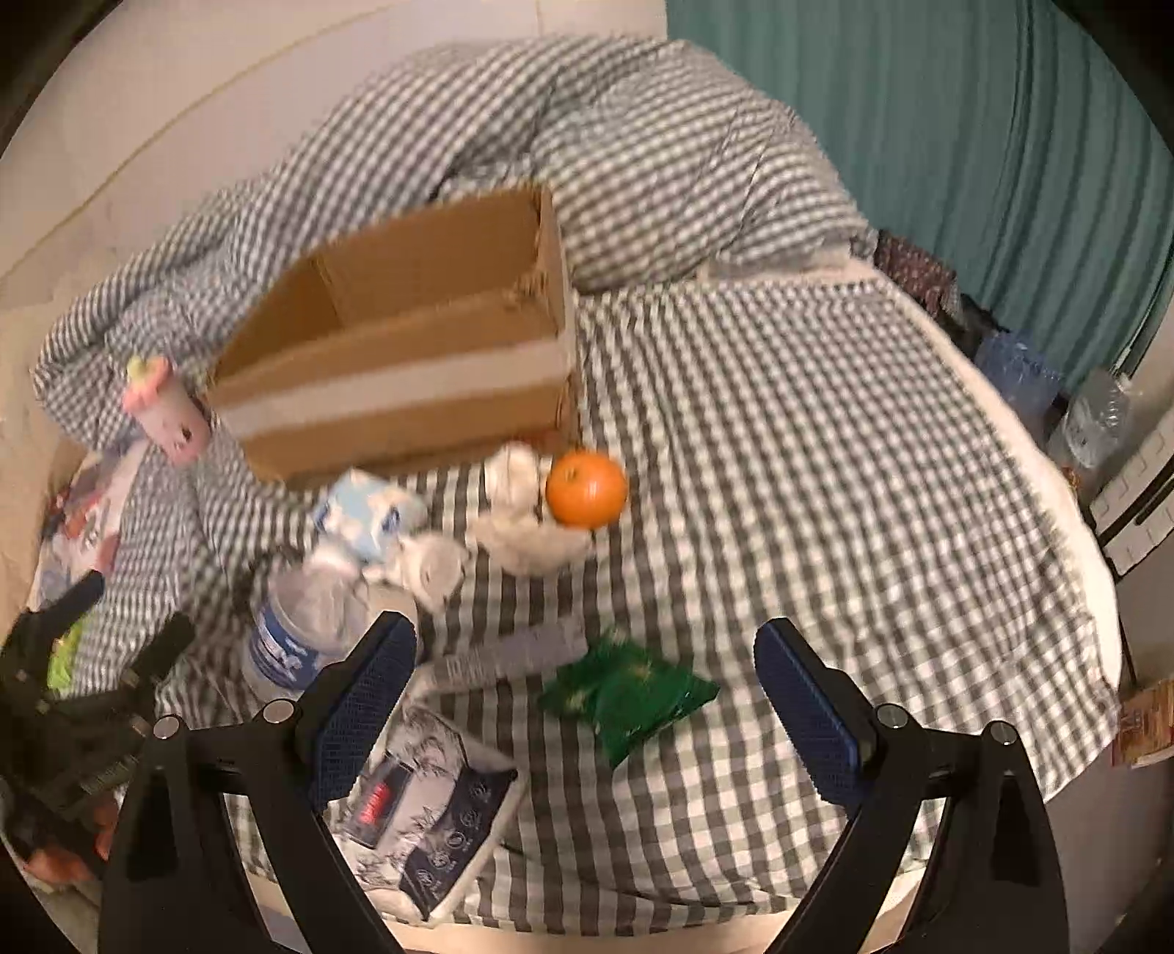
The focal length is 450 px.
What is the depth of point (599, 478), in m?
0.280
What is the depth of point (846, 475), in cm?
26.8
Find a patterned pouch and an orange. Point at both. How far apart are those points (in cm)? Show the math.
Patterned pouch: pixel (434, 800), depth ≈ 19.7 cm
Orange: pixel (585, 489), depth ≈ 27.8 cm
Difference across the image ≈ 19.3 cm
Depth difference = 27.8 − 19.7 = 8.1 cm
Total distance = √(difference across the image² + depth difference²) = √(19.3² + 8.1²) = 20.9 cm
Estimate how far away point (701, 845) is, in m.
0.170
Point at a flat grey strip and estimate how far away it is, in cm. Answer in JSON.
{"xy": [514, 654], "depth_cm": 26.4}
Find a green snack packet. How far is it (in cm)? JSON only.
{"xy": [635, 690], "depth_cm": 21.2}
